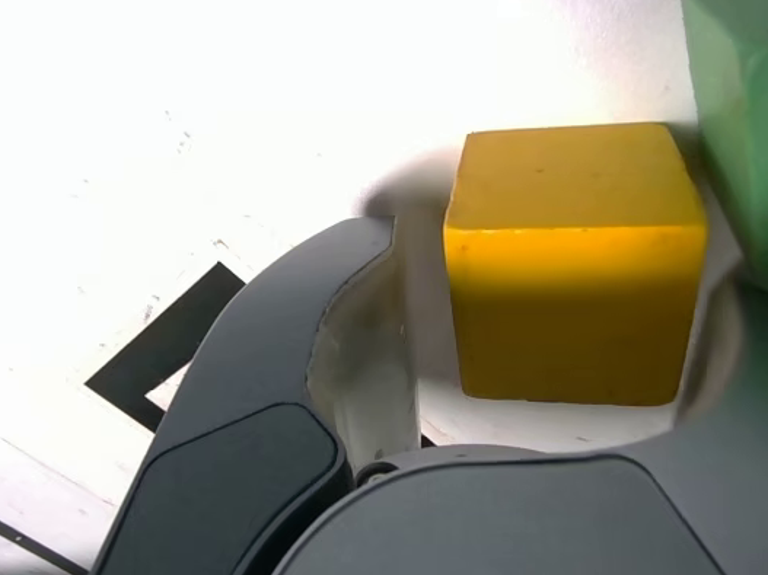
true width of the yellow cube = 1.5 inches
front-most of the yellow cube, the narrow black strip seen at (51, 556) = the yellow cube
